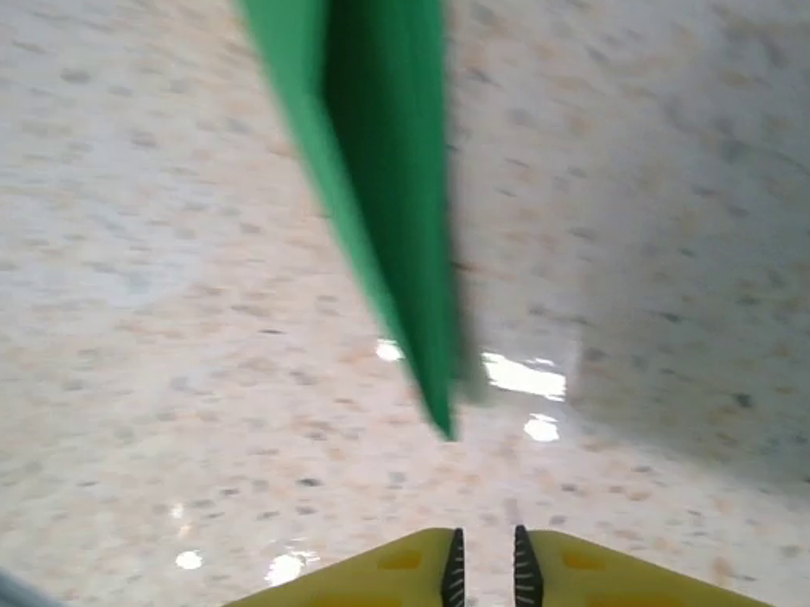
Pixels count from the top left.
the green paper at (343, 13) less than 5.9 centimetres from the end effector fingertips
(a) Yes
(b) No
(b)
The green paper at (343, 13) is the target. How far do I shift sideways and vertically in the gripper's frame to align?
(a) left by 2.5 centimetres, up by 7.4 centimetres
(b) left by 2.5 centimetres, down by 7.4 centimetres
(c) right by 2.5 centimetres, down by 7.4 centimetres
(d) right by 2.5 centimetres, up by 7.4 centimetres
(a)
